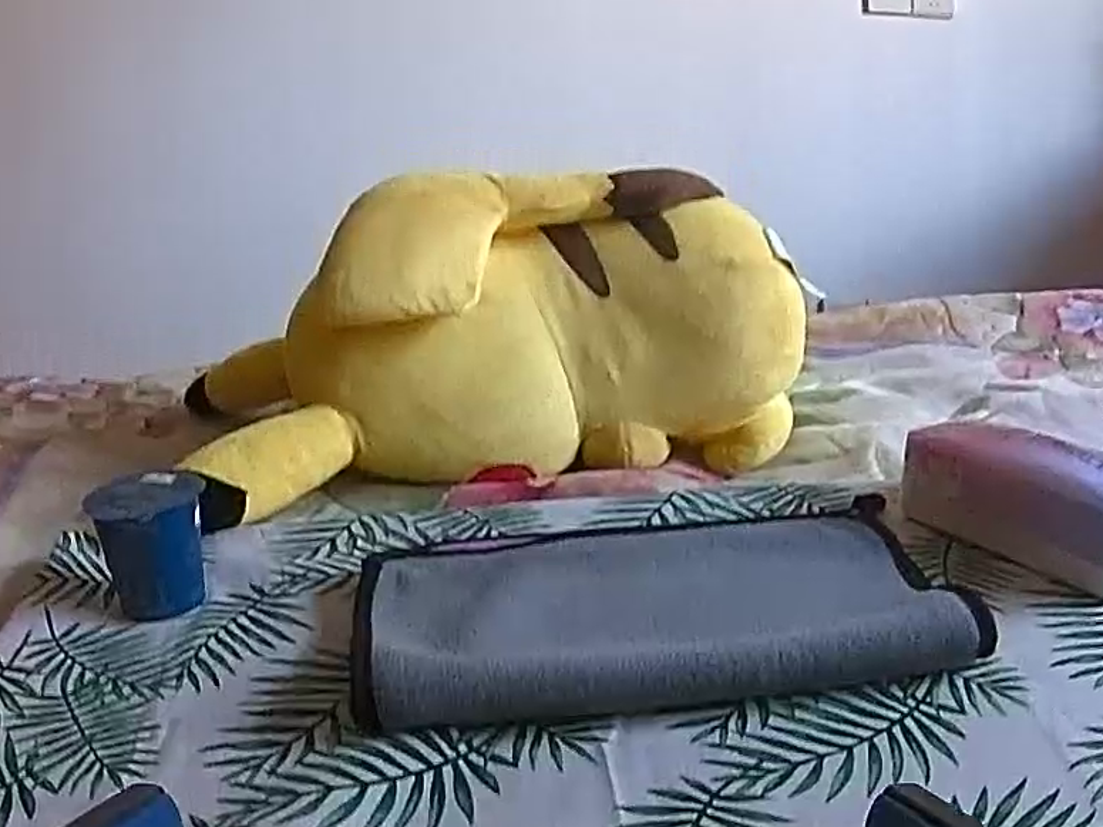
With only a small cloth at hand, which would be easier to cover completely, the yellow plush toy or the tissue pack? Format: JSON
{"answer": "the tissue pack"}
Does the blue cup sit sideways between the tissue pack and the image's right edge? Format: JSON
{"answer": "no"}
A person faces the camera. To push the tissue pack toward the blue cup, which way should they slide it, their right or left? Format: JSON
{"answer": "right"}
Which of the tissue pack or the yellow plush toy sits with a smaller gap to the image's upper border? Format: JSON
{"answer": "the yellow plush toy"}
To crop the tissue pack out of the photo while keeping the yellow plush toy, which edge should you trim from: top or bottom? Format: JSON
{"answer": "bottom"}
